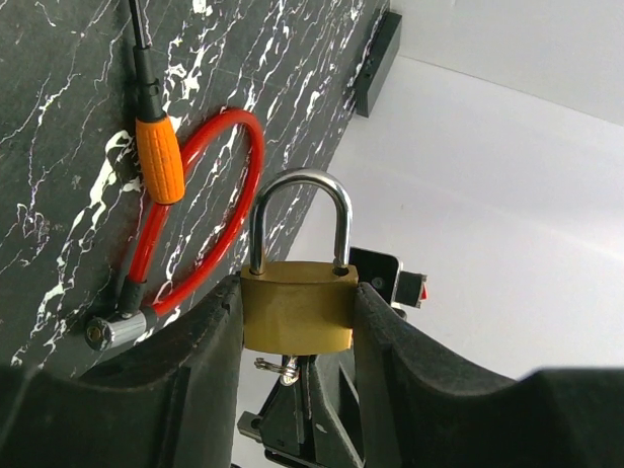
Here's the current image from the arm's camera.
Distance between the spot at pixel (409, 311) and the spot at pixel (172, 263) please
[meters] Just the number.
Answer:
0.487
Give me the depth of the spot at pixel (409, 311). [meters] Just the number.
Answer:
0.766
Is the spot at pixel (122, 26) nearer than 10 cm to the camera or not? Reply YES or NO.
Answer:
NO.
